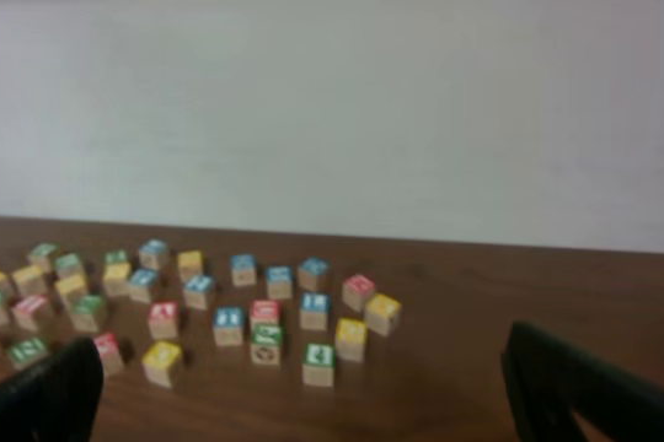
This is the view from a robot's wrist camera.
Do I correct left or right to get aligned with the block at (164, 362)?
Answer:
left
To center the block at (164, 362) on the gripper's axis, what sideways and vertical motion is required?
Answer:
left 5.2in and down 9.0in
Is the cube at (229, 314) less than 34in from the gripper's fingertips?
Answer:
yes
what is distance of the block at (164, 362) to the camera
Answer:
around 15.9in
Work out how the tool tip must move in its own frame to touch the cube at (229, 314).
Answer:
left 2.9in, down 8.7in and forward 11.9in
